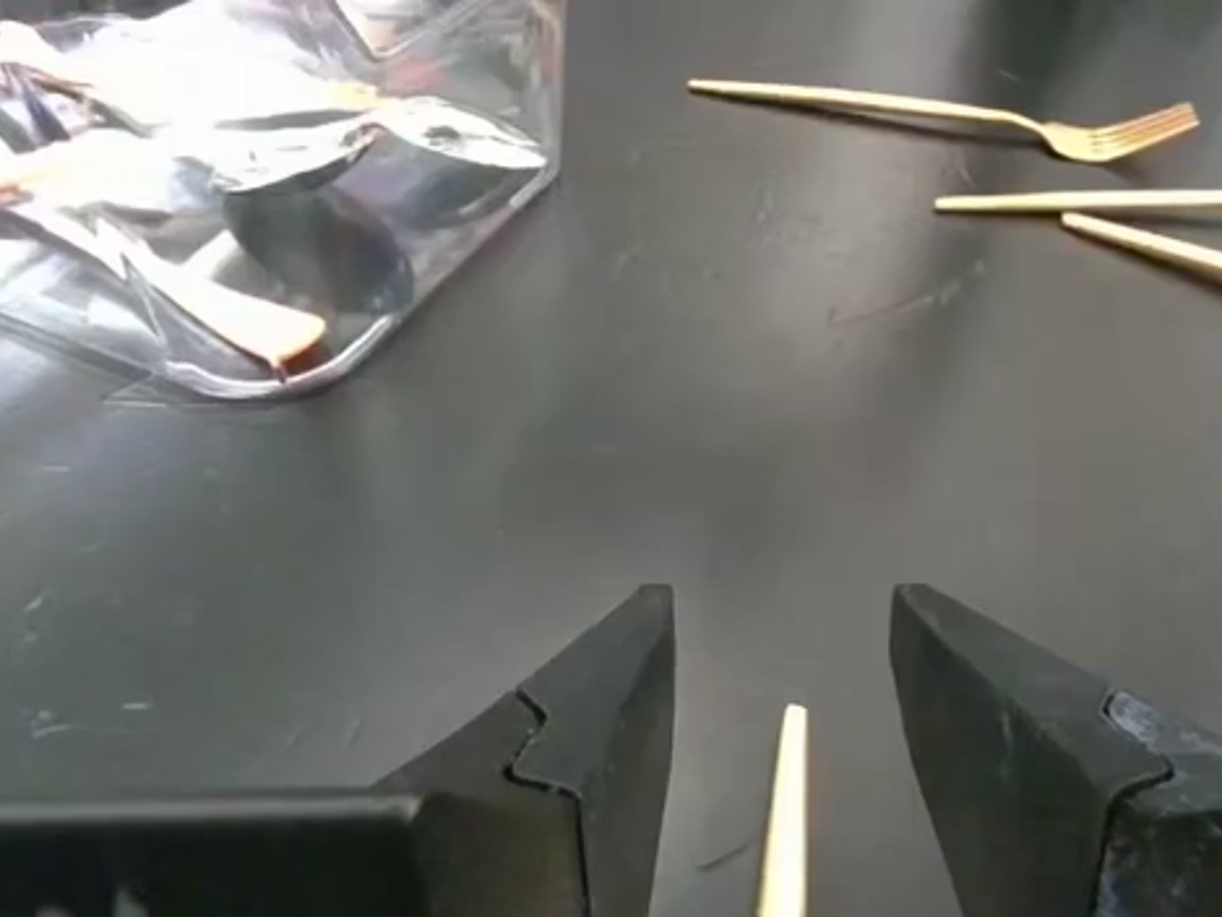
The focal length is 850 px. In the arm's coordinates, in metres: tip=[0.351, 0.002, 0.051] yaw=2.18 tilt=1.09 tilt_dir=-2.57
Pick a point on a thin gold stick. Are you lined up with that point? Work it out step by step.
Thin gold stick: pixel (782, 821)
Where the gripper would land if it went straight down: (742, 787)
Error right in the image ≈ 0.007 m
Error up in the image ≈ -0.006 m
Image right, in the arm's axes = (cos(yaw), sin(yaw)) = (cos(2.18), sin(2.18)) = (-0.572, 0.820)
Image up, in the arm's axes = (-sin(yaw), cos(yaw)) = (-0.820, -0.572)
Move = error right × image right + error up × image up = 0.007 × (-0.572, 0.820) + (-0.006) × (-0.820, -0.572) = (0.001, 0.009) m
Target = tip + move = (0.351, 0.002) + (0.001, 0.009) = (0.352, 0.011) m
Distance to move = √(0.001² + 0.009²) = 0.009 m
Lined up (within 0.02 m)? 0.009 < 0.02, so yes
